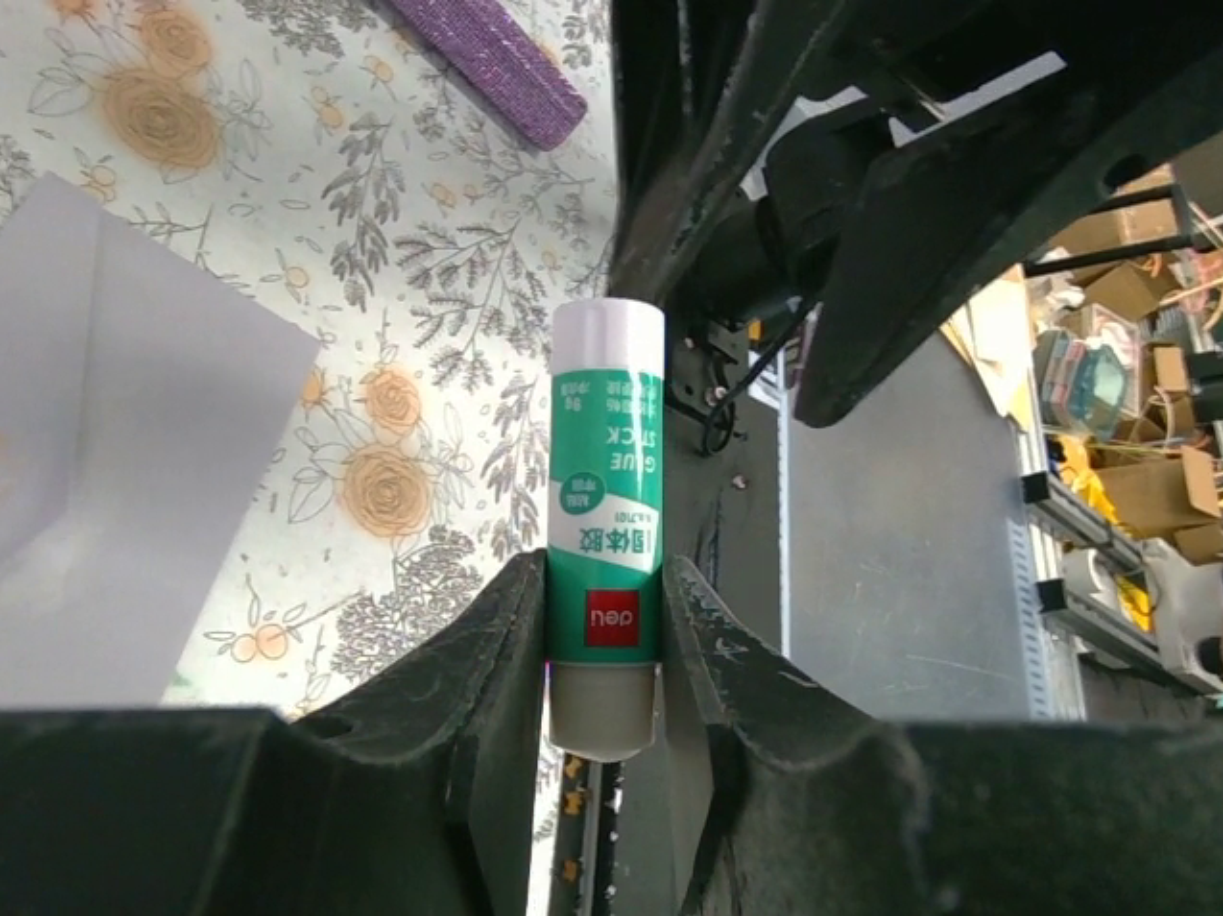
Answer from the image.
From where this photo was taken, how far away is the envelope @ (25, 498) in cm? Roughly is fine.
26 centimeters
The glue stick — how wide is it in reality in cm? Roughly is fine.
2 centimeters
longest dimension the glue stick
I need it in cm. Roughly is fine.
8 centimeters
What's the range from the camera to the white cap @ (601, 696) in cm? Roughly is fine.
13 centimeters
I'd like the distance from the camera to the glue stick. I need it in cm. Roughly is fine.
14 centimeters
